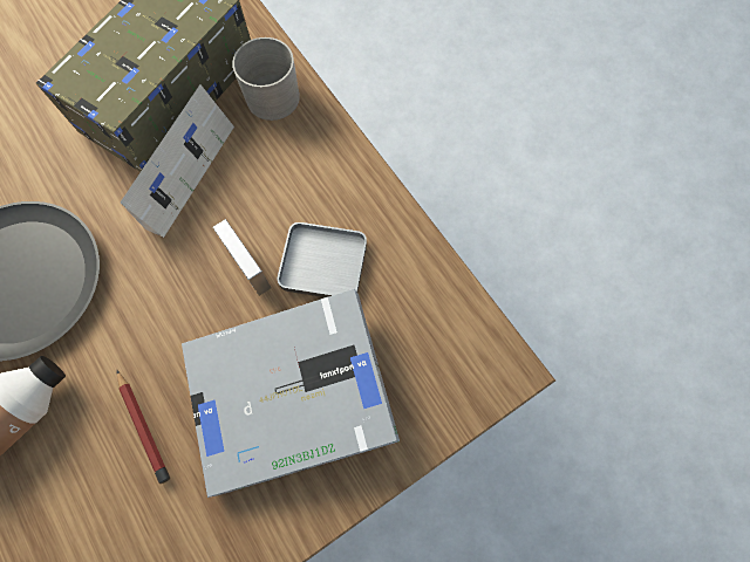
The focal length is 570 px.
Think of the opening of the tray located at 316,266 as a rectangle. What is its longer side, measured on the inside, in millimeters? ~81 millimeters.
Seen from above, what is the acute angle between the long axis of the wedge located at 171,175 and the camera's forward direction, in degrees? ~26°.
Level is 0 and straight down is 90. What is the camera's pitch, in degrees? ~71°.
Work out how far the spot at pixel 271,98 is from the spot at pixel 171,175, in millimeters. ~137 millimeters.
